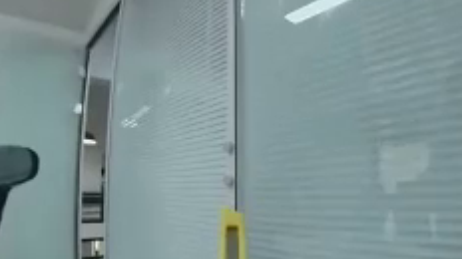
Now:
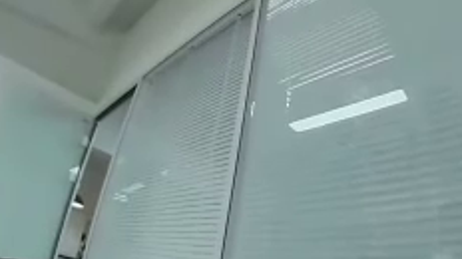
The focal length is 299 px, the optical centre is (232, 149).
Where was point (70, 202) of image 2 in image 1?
[81, 138]
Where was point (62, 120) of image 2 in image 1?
[54, 55]
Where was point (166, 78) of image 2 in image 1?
out of view
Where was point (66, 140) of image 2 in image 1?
[63, 74]
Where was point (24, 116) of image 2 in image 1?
[16, 60]
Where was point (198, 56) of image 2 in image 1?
out of view
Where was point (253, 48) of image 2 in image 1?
out of view
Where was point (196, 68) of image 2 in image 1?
out of view
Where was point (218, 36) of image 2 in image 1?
out of view
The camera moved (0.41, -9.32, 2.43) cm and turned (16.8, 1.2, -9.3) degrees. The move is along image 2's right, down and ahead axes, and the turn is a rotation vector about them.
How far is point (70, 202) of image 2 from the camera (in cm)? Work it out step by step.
In image 1: (81, 138)
Lens distortion: too large to triangulate
Depth by eye: about 225.8 cm
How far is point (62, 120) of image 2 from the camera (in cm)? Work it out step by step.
In image 1: (54, 55)
Lens distortion: too large to triangulate
Depth by eye: about 236.6 cm
